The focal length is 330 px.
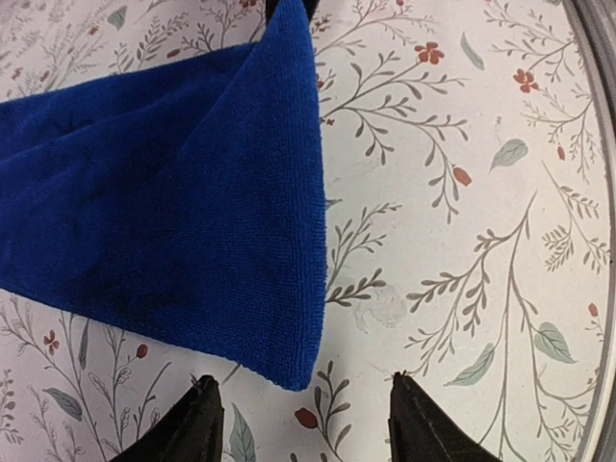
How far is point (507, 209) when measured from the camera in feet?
0.458

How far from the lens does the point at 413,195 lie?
0.145 m

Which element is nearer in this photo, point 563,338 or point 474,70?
point 563,338

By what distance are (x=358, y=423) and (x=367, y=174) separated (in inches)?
4.44

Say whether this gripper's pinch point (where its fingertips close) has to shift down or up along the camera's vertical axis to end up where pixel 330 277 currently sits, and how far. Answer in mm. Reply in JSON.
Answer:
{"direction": "up", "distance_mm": 30}

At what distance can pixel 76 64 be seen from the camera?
0.190 m

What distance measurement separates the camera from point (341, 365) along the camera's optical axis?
0.132 meters

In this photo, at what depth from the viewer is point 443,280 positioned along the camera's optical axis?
136mm

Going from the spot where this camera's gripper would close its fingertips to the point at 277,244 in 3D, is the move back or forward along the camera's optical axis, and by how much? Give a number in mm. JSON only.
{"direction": "forward", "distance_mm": 18}

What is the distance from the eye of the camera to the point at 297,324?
0.342ft

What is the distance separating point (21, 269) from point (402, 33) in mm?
271

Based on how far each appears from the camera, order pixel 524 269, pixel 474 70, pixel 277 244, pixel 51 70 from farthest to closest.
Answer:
1. pixel 51 70
2. pixel 474 70
3. pixel 524 269
4. pixel 277 244

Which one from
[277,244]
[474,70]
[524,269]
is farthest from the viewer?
[474,70]

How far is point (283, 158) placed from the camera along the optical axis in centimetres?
11.0

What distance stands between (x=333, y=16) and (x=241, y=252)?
0.154 metres

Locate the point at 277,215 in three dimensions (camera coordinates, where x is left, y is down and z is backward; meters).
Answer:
(0.009, -0.004, -0.112)

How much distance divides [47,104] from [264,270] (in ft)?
0.645

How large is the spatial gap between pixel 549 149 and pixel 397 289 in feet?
0.387

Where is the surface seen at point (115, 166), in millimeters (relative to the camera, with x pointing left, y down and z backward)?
(100, -31, -151)

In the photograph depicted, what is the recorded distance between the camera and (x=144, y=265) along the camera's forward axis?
13.9 centimetres

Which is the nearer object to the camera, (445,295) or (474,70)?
(445,295)

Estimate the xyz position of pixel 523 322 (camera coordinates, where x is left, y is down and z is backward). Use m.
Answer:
(-0.103, 0.046, -0.127)

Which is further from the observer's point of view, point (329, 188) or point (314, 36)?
point (314, 36)

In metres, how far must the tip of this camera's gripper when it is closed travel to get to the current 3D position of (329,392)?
0.042

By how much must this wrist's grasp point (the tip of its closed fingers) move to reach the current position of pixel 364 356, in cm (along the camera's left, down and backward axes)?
(-2.5, 0.4, -3.8)

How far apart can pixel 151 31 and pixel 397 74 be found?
6.71 inches

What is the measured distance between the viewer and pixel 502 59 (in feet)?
0.521
